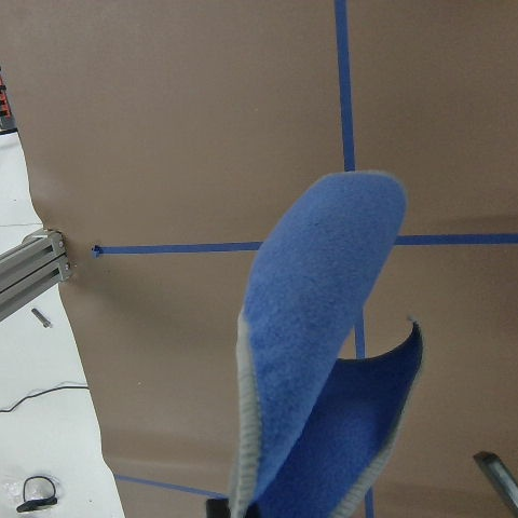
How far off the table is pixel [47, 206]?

Its height is 0.0 inches.

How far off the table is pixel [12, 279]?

Its height is 4.3 inches.

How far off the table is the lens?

It's 20.4 inches up.

